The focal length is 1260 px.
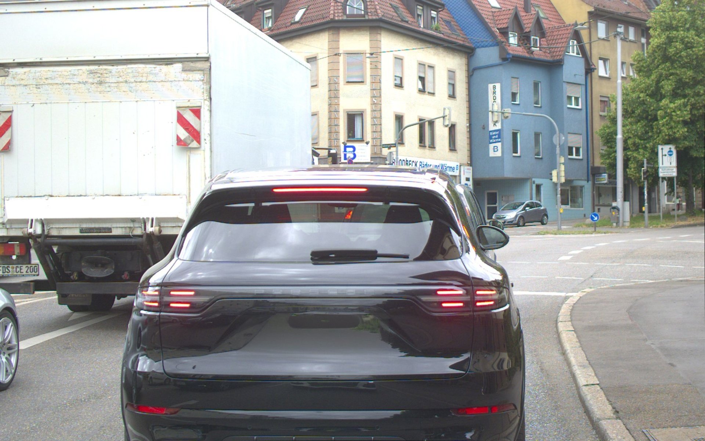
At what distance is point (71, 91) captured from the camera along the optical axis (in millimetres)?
13349

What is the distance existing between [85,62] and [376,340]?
8.60m

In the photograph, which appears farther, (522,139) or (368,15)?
(522,139)

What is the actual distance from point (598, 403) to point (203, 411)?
3.72 m

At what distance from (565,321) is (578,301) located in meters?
3.12

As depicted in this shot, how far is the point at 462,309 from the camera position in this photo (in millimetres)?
5630

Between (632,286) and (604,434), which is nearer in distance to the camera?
(604,434)

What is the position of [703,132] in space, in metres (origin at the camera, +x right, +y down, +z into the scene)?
(17.82, -4.17, 63.40)

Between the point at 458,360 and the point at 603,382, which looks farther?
the point at 603,382

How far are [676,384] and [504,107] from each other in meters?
69.9

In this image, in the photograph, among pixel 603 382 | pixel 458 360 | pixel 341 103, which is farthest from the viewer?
pixel 341 103

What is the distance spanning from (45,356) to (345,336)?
6.75 metres

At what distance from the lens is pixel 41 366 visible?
10.9 metres

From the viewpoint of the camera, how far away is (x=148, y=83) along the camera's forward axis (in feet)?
43.5

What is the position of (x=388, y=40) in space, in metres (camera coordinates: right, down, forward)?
(2.11, -9.58, 69.17)

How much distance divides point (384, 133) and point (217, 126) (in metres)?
56.1

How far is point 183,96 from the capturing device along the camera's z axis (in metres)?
13.2

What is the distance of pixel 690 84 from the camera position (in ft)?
209

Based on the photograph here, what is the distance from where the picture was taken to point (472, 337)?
18.7 ft

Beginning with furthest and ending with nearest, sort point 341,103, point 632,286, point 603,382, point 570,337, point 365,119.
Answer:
1. point 365,119
2. point 341,103
3. point 632,286
4. point 570,337
5. point 603,382

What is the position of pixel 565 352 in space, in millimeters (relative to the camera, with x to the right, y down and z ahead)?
(2012, 1268, 11761)

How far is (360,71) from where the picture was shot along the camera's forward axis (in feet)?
227

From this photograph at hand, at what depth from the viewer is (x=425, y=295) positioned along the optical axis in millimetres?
5659
